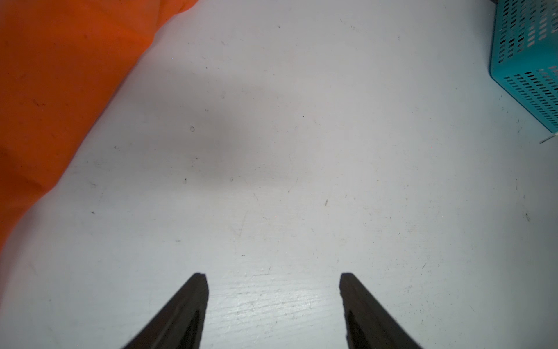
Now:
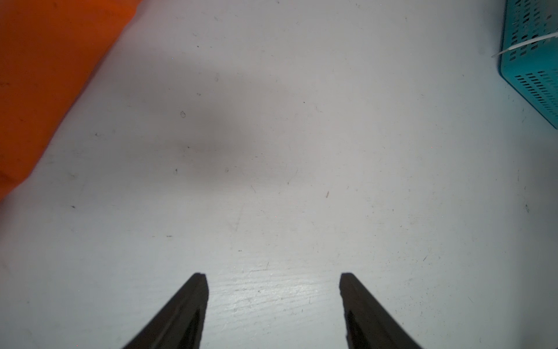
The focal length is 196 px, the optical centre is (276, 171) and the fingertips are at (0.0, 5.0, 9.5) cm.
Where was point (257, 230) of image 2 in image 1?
[260, 236]
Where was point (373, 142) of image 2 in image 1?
[369, 152]
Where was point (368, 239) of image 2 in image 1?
[367, 246]
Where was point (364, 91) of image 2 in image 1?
[360, 102]
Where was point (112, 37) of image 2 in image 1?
[132, 62]
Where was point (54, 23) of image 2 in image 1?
[84, 52]
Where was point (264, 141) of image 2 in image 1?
[266, 152]
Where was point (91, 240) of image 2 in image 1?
[107, 243]
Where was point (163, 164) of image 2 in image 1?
[173, 173]
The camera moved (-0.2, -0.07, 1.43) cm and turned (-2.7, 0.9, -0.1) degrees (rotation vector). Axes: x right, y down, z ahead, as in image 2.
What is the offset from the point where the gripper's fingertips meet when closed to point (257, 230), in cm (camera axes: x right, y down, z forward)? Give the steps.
Match in image 1: (260, 236)
Lens distortion: small
With the camera's turn undone = (260, 236) rotated by (2.7, -0.9, 0.1) degrees = (257, 226)
Parallax in y = 226 - 230 = -4 px, too small to triangulate
Depth ~ 19.5 cm
Right of the camera ~ -1.9 cm
Down from the camera ~ 5.5 cm
From the fingertips = (right, down, depth) - fingertips = (-1.9, 5.5, 19.5) - (0.0, 5.0, 9.5) = (-1.9, 0.5, 10.0) cm
Would closing now pinch that exact spot? no
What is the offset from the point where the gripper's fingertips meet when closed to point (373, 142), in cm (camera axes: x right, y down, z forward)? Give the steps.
Match in image 1: (369, 152)
Lens distortion: small
With the camera's turn undone = (369, 152) rotated by (2.7, -0.9, 0.1) degrees = (366, 143)
Parallax in x = 366 - 373 = -7 px, too small to triangulate
Depth ~ 25.4 cm
Right of the camera ~ 12.6 cm
Down from the camera ~ -3.5 cm
From the fingertips = (right, down, depth) - fingertips = (12.6, -3.5, 25.4) - (0.0, 5.0, 9.5) = (12.6, -8.5, 15.9) cm
Would closing now pinch that exact spot? no
